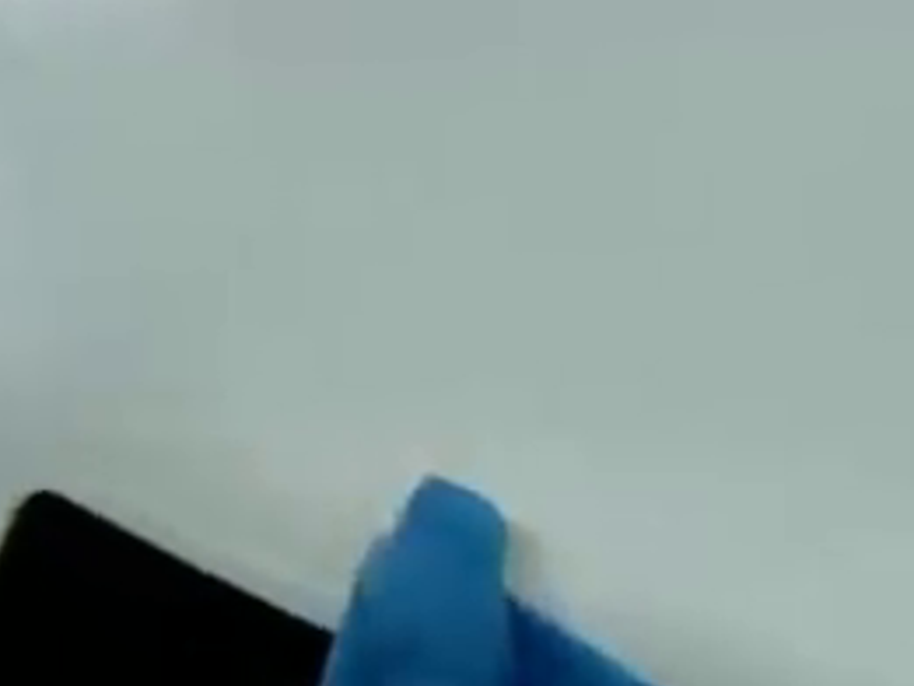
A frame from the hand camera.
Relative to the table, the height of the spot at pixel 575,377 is 0.0 centimetres.
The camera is 14.3 centimetres above the table.
